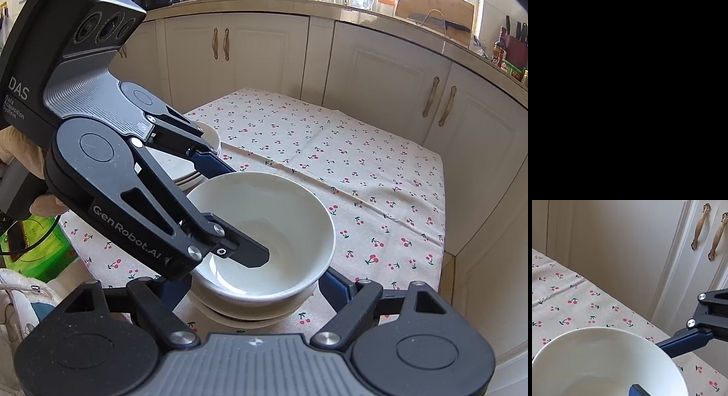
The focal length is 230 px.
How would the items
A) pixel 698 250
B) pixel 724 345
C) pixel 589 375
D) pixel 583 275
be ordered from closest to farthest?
pixel 589 375, pixel 698 250, pixel 724 345, pixel 583 275

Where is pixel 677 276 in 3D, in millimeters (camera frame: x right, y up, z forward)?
(148, 68, 723)

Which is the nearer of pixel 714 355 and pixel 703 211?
pixel 703 211

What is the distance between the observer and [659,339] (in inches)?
13.19

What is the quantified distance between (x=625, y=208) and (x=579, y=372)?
65.6 centimetres

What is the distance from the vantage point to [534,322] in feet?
0.984

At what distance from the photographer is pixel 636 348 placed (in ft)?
0.594

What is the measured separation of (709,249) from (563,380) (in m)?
0.575

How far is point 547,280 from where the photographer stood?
0.385 metres

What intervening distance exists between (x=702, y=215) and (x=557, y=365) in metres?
0.575

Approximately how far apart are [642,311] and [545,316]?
0.575m

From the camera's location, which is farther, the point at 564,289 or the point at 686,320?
the point at 686,320

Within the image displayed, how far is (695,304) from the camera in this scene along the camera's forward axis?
0.711 metres

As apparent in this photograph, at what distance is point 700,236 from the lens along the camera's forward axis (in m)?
0.625

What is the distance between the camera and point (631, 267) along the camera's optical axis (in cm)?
81.4

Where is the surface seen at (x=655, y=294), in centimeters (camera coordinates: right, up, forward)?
(8.7, 1.2, 80.4)

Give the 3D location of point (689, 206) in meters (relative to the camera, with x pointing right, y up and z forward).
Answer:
(0.175, 0.260, 0.612)

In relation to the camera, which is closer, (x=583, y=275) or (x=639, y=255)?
(x=639, y=255)

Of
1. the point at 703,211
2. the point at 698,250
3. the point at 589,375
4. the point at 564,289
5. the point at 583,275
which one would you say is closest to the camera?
the point at 589,375

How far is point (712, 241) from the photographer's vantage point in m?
0.607

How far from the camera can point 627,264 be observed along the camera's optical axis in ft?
2.684

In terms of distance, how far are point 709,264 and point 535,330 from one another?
51.7 cm

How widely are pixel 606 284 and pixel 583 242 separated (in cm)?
18.8
